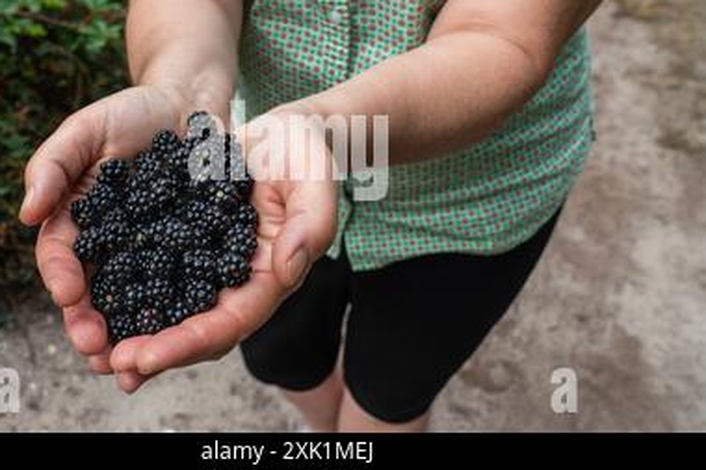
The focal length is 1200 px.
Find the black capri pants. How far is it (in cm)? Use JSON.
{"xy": [391, 324], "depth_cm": 140.8}
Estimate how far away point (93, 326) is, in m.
1.090
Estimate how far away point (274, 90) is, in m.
1.335
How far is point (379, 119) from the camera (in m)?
1.098
